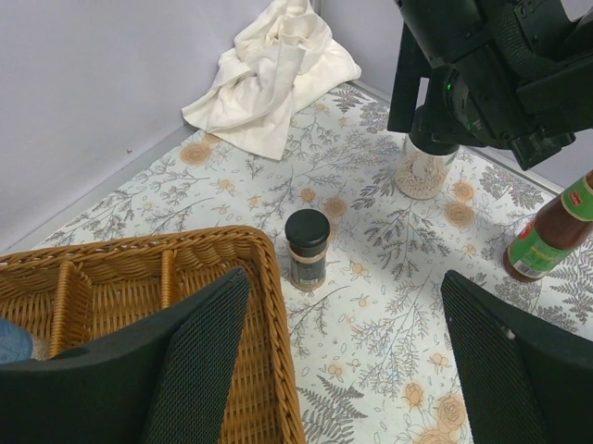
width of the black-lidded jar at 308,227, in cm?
3.4 cm

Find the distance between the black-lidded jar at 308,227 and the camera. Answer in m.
0.363 m

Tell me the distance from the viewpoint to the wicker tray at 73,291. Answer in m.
0.365 m

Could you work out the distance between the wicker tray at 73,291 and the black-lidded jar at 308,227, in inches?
8.9 in

